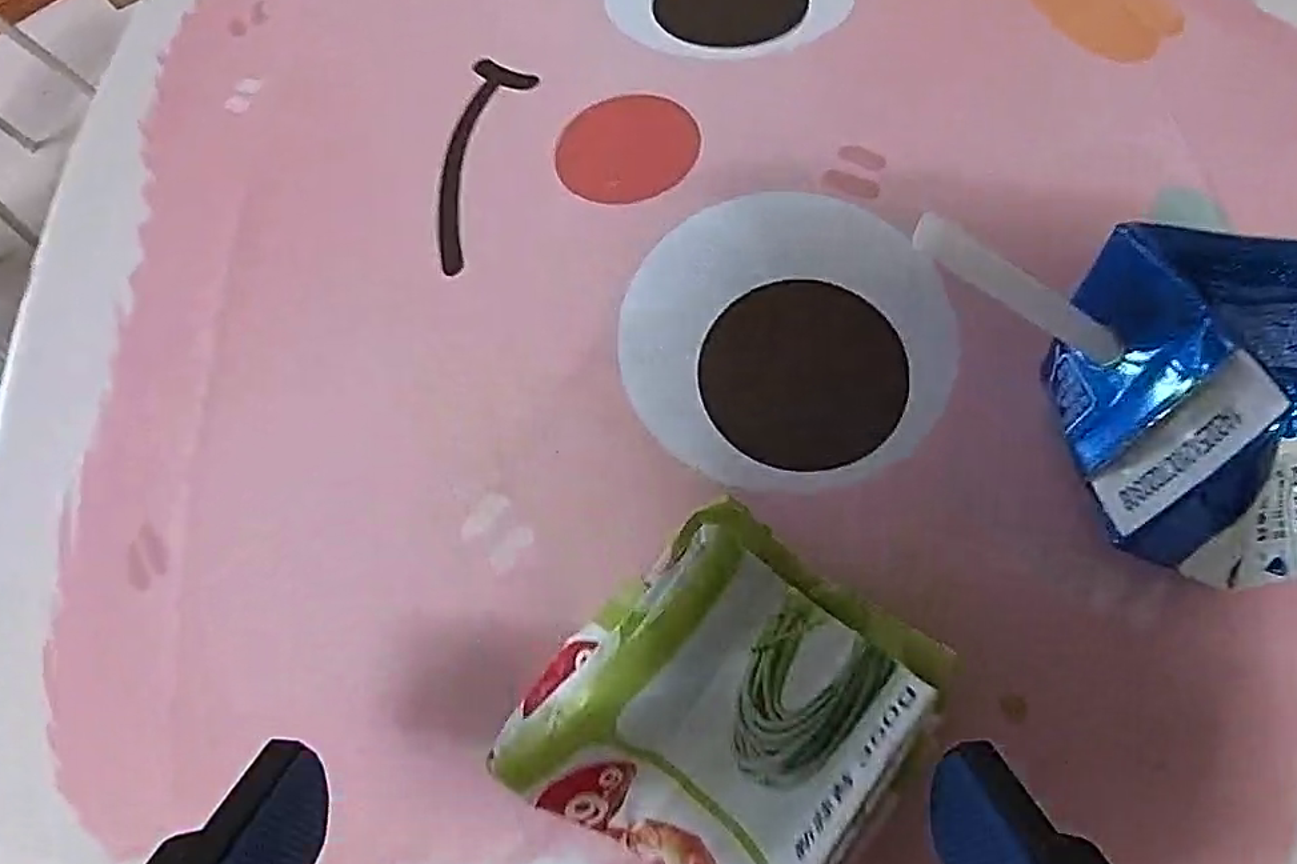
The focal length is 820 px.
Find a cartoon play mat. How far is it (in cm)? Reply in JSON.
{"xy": [304, 430], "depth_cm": 17.1}
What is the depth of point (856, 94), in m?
0.166
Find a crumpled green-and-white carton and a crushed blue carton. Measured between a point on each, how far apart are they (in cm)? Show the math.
Crumpled green-and-white carton: at (731, 736), depth ≈ 12.2 cm
Crushed blue carton: at (1277, 403), depth ≈ 10.0 cm
Difference across the image ≈ 10.3 cm
Depth difference = 12.2 - 10.0 = 2.2 cm
Straight-line distance = sqrt(difference across the image^2 + depth difference^2) = sqrt(10.3^2 + 2.2^2) = 10.5 cm
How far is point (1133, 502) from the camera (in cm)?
12.2
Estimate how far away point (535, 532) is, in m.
0.156
